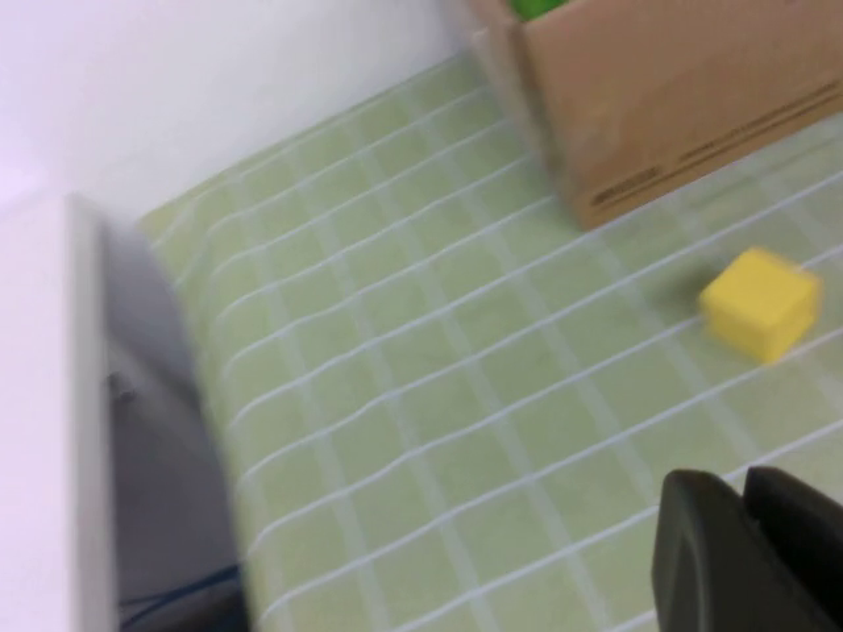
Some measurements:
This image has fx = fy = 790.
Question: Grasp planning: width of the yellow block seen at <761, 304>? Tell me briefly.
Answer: About 5.0 cm across.

